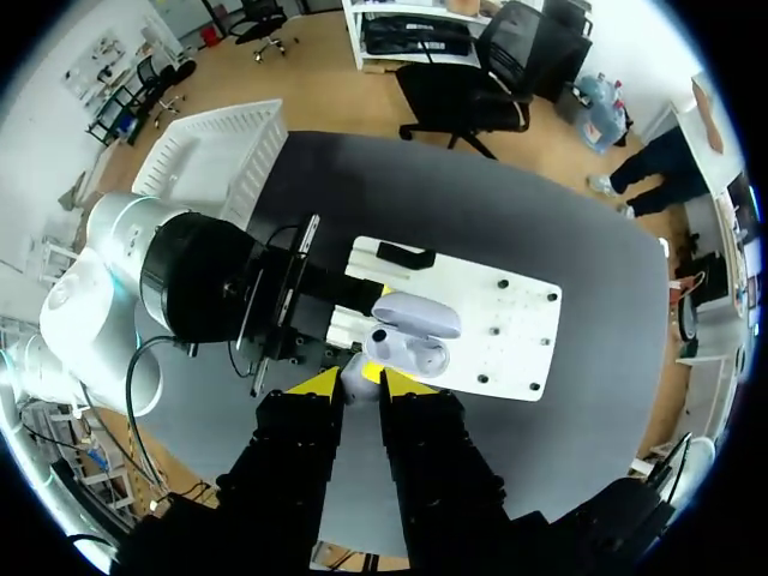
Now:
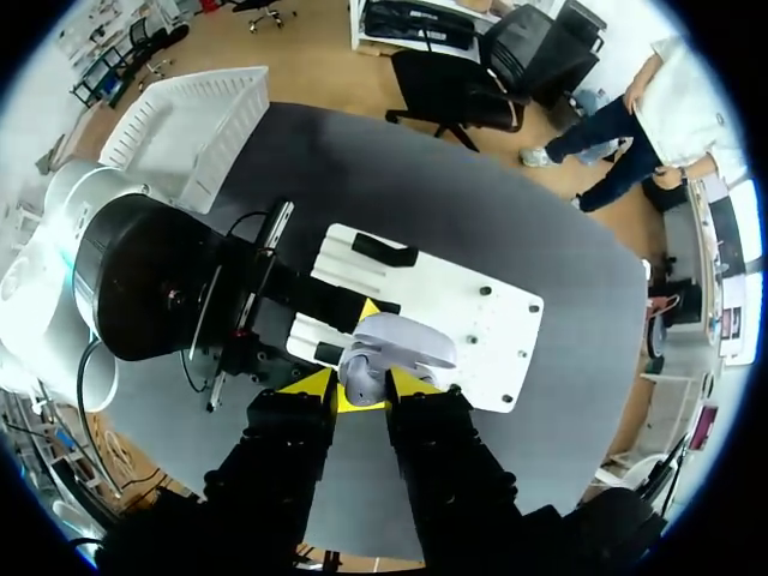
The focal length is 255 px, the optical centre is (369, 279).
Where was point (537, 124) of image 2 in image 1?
[545, 120]
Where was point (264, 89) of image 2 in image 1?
[281, 120]
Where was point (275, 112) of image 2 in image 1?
[294, 140]
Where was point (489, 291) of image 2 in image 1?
[506, 283]
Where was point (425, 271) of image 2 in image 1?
[444, 271]
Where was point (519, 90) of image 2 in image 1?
[521, 89]
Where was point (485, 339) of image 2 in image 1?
[507, 329]
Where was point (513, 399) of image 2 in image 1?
[540, 386]
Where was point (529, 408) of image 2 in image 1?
[557, 396]
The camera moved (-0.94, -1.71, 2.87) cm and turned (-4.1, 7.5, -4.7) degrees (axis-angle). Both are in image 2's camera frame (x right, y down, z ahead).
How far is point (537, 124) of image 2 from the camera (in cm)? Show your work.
Match in image 1: (545, 120)
Lens distortion: too large to triangulate
Estimated depth ≈ 126.9 cm
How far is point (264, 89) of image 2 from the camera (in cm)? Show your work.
Match in image 1: (281, 120)
Lens distortion: too large to triangulate
Estimated depth ≈ 28.4 cm
